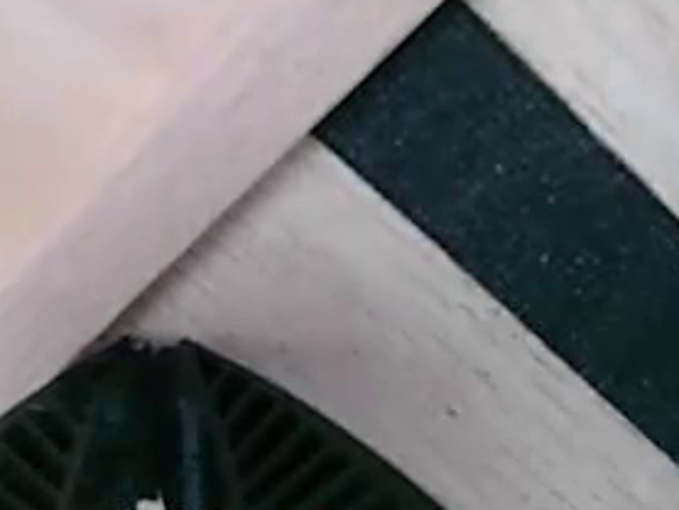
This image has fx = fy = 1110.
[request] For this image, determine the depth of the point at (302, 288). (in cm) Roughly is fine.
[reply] 12 cm
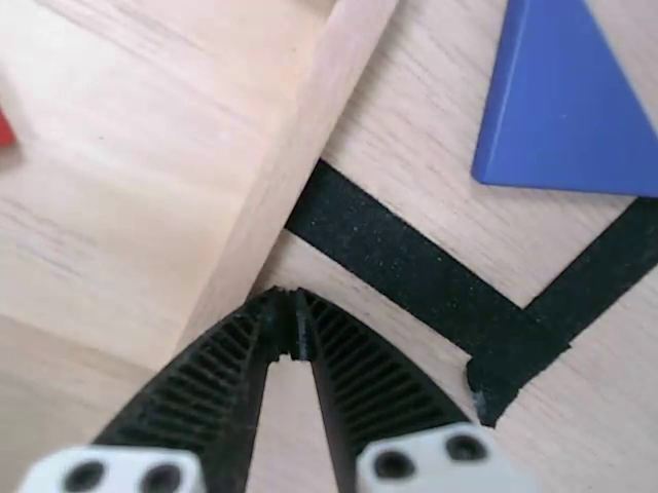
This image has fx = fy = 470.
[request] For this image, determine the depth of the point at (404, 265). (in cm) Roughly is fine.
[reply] 12 cm
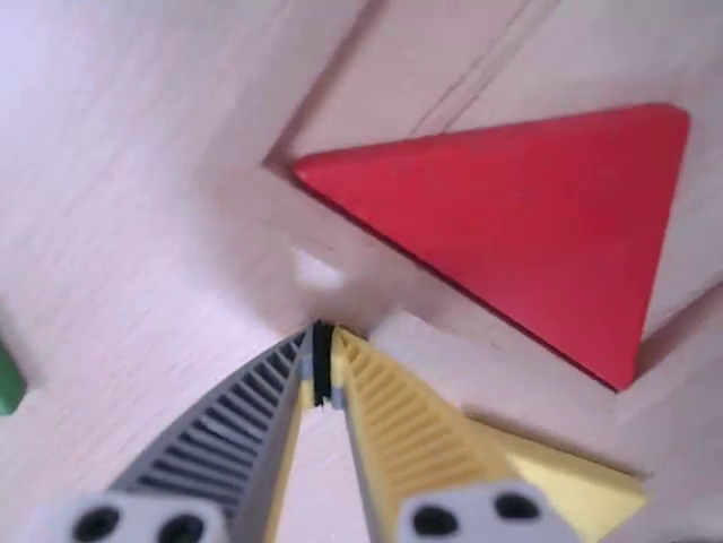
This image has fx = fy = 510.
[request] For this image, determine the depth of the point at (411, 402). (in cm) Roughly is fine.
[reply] 10 cm
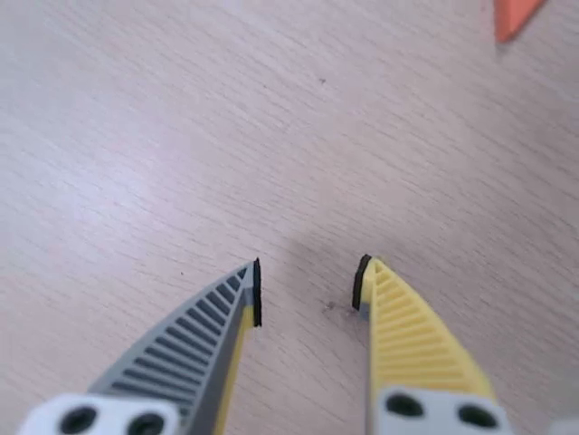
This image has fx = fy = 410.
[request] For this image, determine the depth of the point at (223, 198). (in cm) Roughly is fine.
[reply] 14 cm
